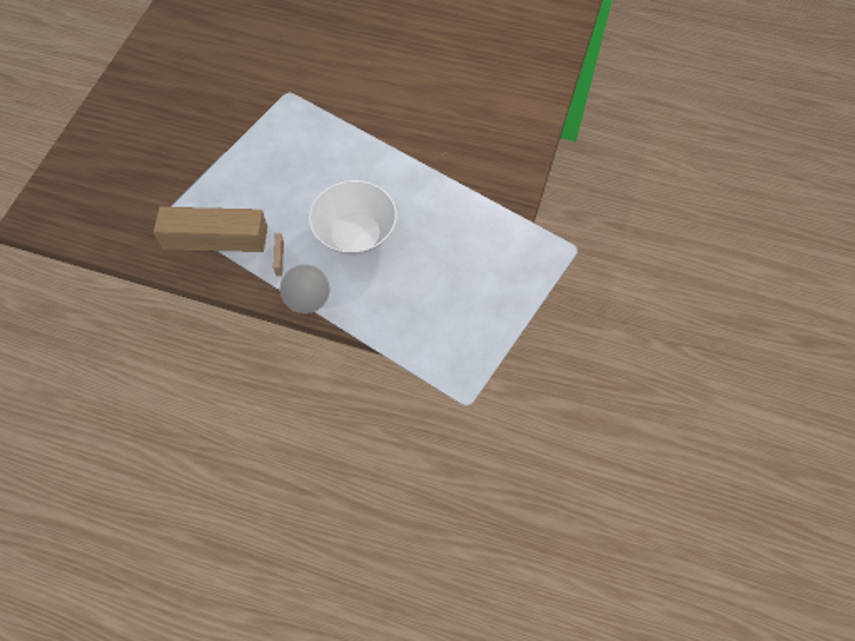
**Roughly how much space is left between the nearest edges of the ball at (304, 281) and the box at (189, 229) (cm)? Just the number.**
7.8

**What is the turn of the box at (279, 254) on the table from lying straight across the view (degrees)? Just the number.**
87

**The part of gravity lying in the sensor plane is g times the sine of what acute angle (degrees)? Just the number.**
28

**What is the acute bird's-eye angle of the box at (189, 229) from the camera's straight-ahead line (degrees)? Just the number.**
88

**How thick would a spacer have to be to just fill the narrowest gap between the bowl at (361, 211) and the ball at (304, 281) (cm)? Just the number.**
3.6

